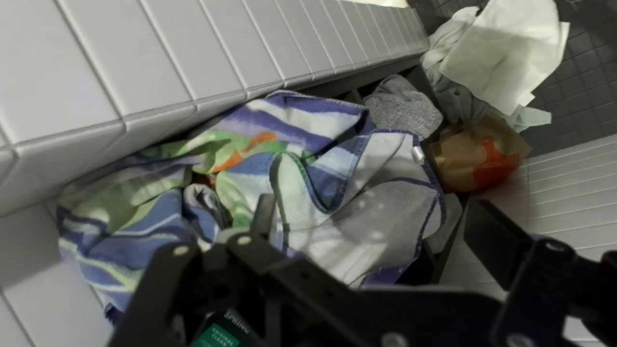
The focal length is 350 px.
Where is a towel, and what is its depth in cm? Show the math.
Position in the image: (504, 57)
Endpoints: (475, 20), (548, 76)
Apparent span = √((548 - 475)² + (76 - 20)²) = 92 px
True span ≈ 28.6 cm
Distance from the camera = focal length · true span / apparent span = 350 · 28.6 / 92 = 108.8 cm
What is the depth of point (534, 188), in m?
1.016
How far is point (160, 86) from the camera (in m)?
0.315
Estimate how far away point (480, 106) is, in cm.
120.1
